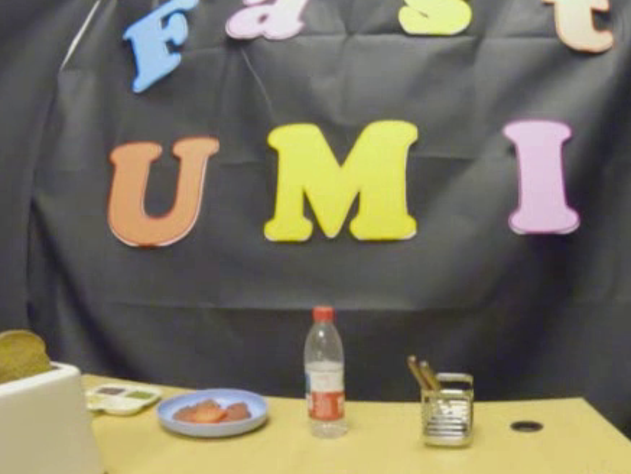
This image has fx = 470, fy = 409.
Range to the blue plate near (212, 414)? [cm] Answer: 74.5 cm
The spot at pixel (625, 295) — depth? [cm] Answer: 86.8 cm
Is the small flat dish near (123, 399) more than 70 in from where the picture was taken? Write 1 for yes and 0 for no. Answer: 0
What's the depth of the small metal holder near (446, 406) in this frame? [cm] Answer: 62.7 cm
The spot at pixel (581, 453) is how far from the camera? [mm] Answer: 495 mm
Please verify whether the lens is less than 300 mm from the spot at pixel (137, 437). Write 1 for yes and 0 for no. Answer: 0
